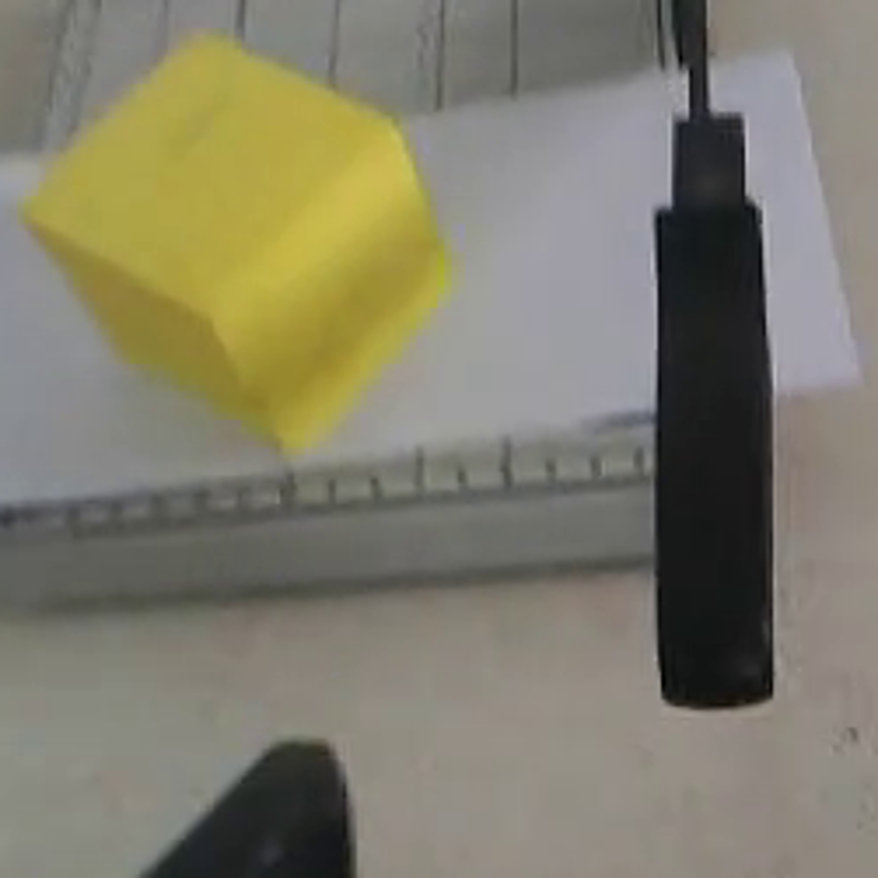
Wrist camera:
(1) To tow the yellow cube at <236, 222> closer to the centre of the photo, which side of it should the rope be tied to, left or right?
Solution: right
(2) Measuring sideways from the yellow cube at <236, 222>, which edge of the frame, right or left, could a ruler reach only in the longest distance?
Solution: right
